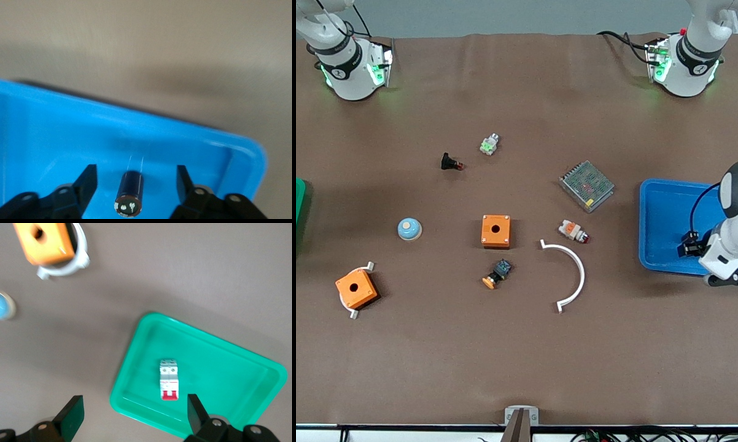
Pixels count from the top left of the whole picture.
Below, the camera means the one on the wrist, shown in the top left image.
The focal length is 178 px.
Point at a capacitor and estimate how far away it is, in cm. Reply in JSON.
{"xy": [130, 193], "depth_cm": 19.4}
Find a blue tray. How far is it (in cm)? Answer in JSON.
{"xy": [54, 136], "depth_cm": 22.5}
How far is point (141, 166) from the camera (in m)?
0.232
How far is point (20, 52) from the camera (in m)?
0.203
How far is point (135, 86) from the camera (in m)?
0.208
